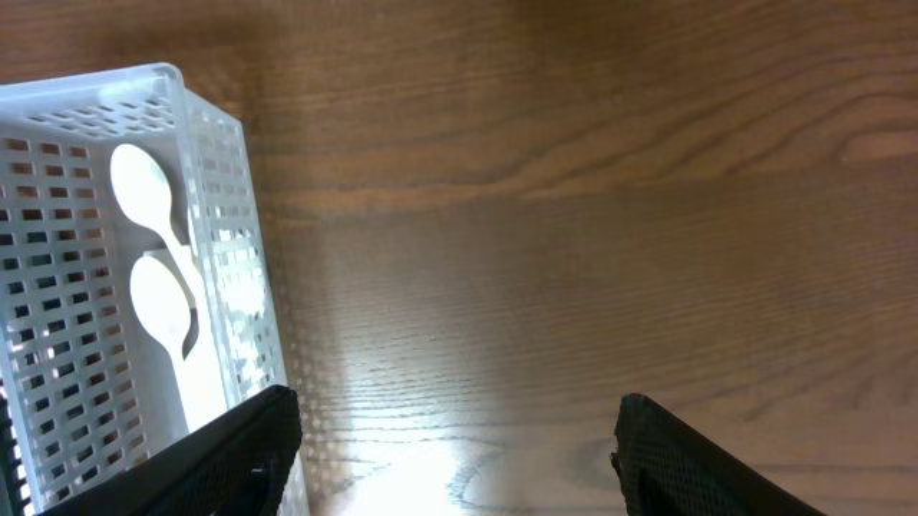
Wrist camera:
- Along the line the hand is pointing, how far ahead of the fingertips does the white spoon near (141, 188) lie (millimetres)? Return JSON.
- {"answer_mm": 232}
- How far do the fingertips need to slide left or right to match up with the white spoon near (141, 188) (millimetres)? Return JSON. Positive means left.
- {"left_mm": 215}
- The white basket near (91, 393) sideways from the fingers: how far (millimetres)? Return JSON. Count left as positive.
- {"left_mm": 232}
